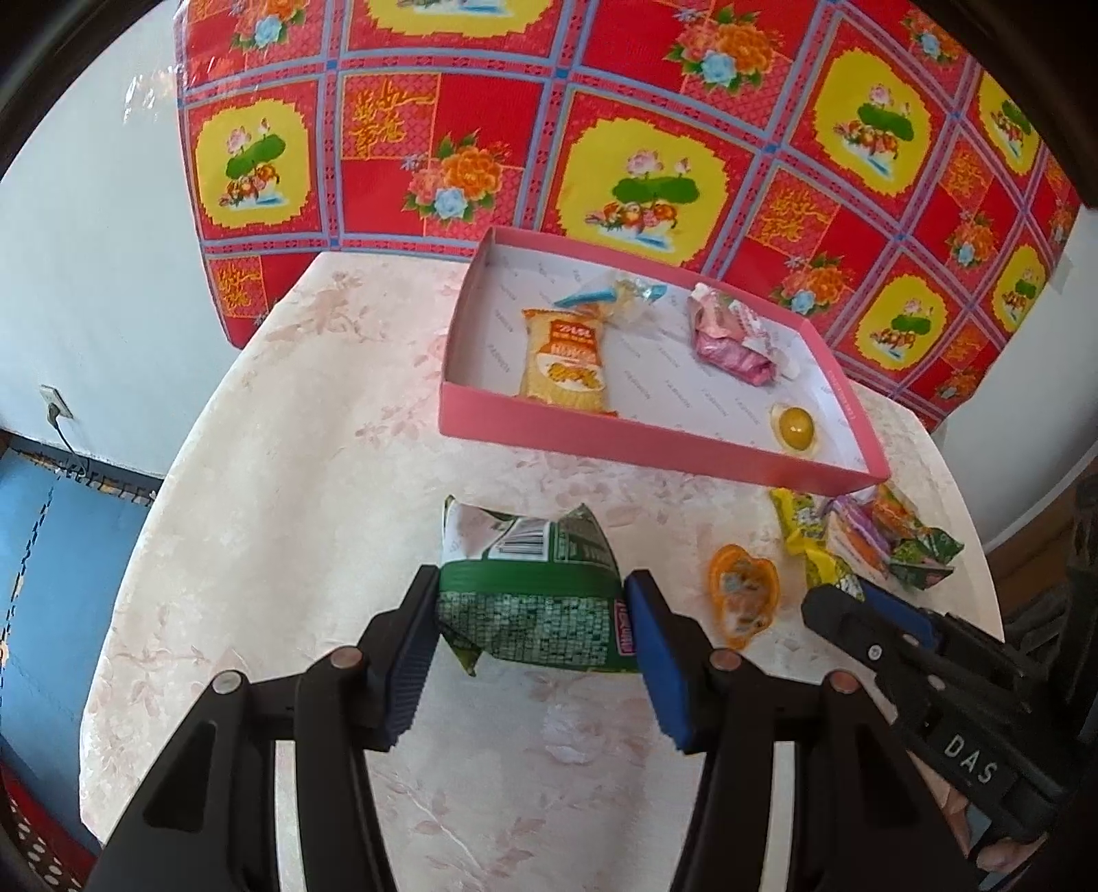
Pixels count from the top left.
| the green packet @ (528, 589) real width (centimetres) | 4.9 |
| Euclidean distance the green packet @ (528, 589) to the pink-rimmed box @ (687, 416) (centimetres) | 16.8 |
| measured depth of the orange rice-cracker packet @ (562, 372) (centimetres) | 19.4 |
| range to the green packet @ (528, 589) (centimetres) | 10.3 |
